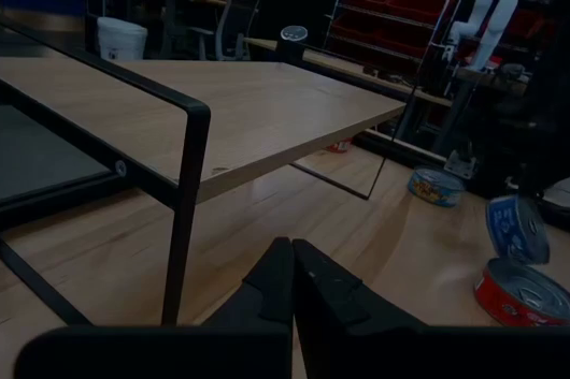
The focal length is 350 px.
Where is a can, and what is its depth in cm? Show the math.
Position in the image: (513, 218)
Edges: (508, 196), (524, 263)
Size in pixels = √((524 - 508)² + (263 - 196)²) = 69 px
Real size ≈ 7.4 cm
Distance from the camera = focal length · real size / size in pixels = 350 · 7.4 / 69 = 37.5 cm
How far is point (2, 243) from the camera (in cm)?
28.6
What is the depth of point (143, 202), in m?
0.38
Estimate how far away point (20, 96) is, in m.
0.18
